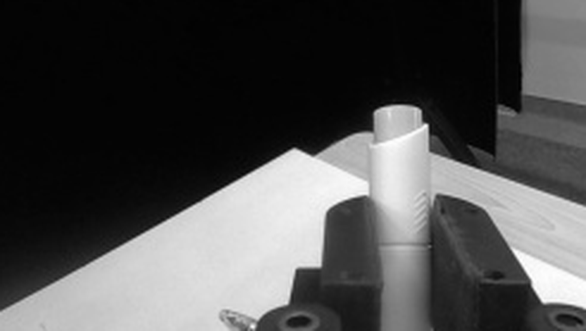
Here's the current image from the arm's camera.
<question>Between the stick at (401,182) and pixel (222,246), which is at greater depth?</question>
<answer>pixel (222,246)</answer>
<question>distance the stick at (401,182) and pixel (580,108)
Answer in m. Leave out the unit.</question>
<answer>1.786</answer>
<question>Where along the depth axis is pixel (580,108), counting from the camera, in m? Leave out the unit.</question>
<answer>1.609</answer>
